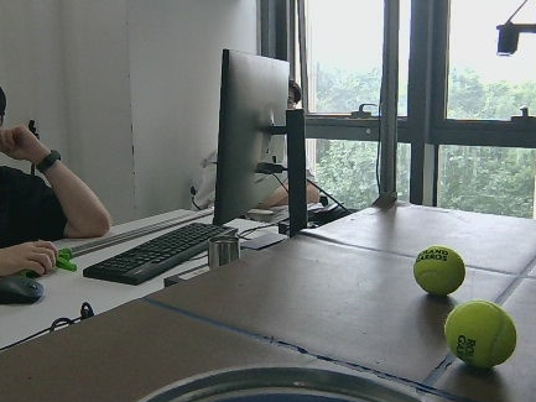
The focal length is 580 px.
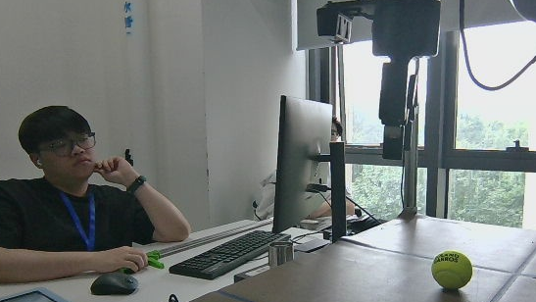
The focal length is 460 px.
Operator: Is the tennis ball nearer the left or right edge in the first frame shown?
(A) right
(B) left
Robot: (A) right
